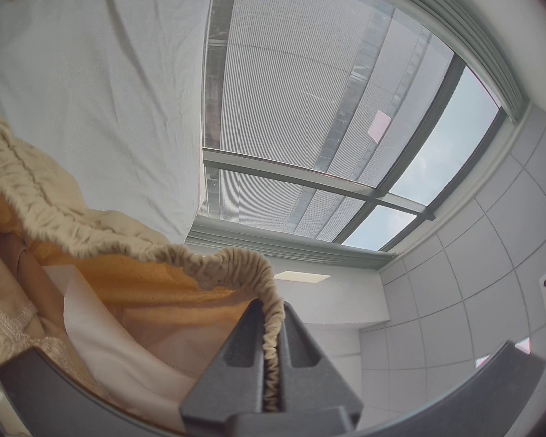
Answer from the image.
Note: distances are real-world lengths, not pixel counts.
> distance from the spot at (302, 109) to the spot at (116, 132)? No need to be exact.
Roughly 1103mm
> Relative to the camera, is the spot at (212, 96) farther off than the spot at (176, 73)? Write 1 for yes and 0 for no.
1
> How far from the camera would you say the spot at (116, 132) is? No need to be exact.
Roughly 346mm
